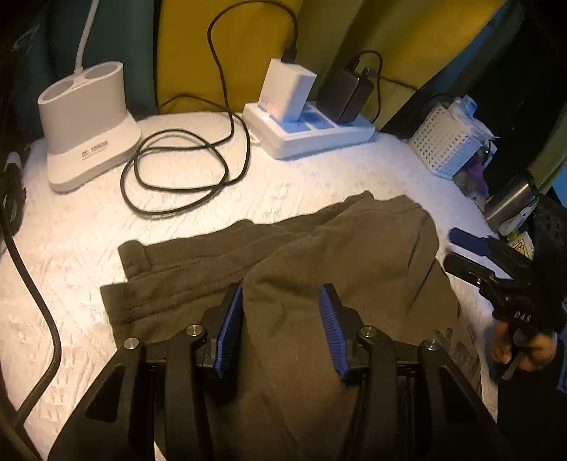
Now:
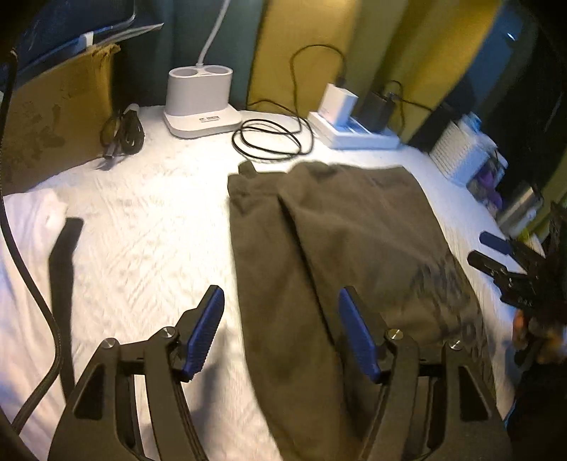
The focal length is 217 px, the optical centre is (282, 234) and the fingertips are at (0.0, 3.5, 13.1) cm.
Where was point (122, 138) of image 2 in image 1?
[4, 211]
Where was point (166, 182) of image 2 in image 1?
[41, 287]
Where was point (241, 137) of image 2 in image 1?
[135, 173]
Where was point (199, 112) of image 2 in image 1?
[85, 139]
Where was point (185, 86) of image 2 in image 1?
[59, 110]
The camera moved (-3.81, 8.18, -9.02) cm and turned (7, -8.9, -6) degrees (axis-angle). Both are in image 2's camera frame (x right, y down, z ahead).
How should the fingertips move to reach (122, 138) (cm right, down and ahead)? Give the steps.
In image 1: (4, 211)
Lens distortion: too large to triangulate
Depth by eye ≈ 18.3 cm
Right of the camera ≈ -18.5 cm
Down from the camera ≈ -11.1 cm
Offset = (right, down, depth) - fingertips = (-18.5, -11.1, 18.3) - (0.0, 3.5, 13.1) = (-18.5, -14.6, 5.2) cm
Would the fingertips close on that exact spot? no
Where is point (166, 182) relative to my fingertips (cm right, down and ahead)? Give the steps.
In image 1: (41, 287)
Lens distortion: too large to triangulate
Depth by eye ≈ 18.6 cm
Right of the camera ≈ -11.4 cm
Down from the camera ≈ -5.1 cm
Offset = (right, down, depth) - fingertips = (-11.4, -5.1, 18.6) - (0.0, 3.5, 13.1) = (-11.4, -8.6, 5.5) cm
Would the fingertips close on that exact spot? no
